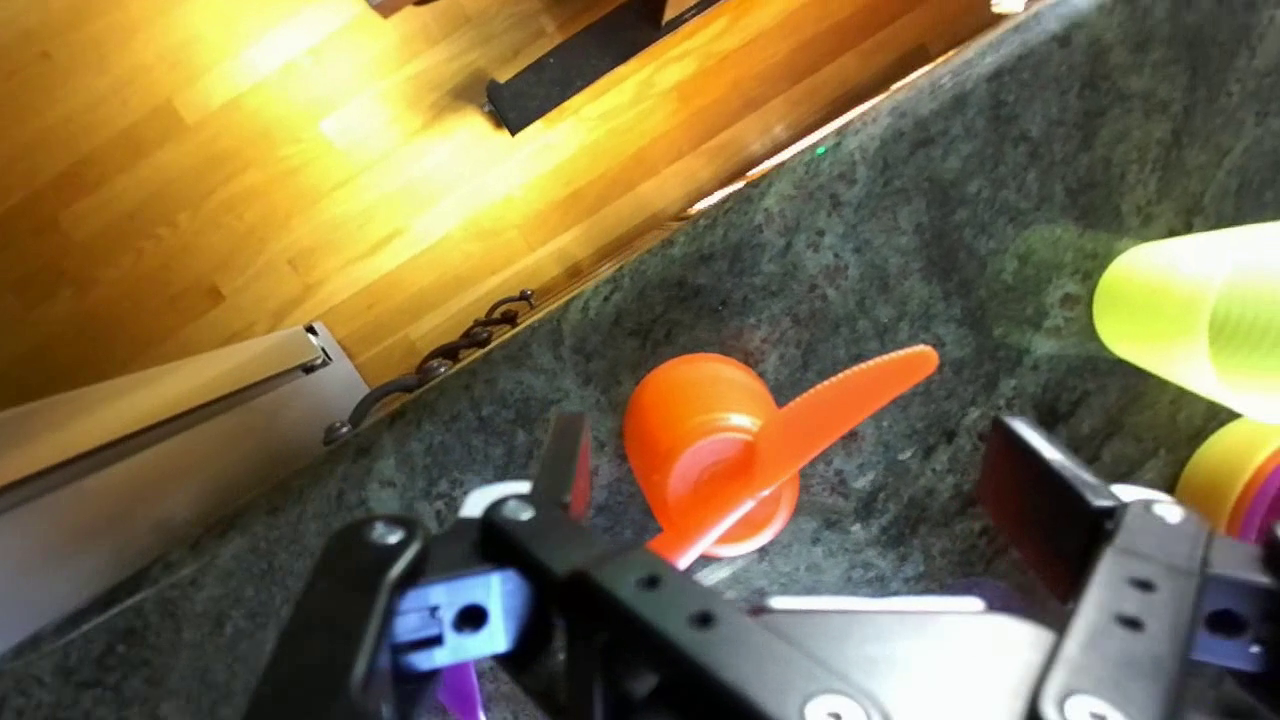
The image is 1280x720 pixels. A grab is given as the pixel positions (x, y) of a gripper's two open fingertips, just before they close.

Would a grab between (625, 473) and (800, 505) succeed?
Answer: Yes

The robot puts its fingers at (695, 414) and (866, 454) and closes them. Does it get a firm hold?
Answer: No

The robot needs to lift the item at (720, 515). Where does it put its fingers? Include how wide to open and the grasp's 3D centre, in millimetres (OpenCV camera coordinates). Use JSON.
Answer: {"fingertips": [[686, 343], [850, 463]], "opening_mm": 84, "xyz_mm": [50, 17, 294]}

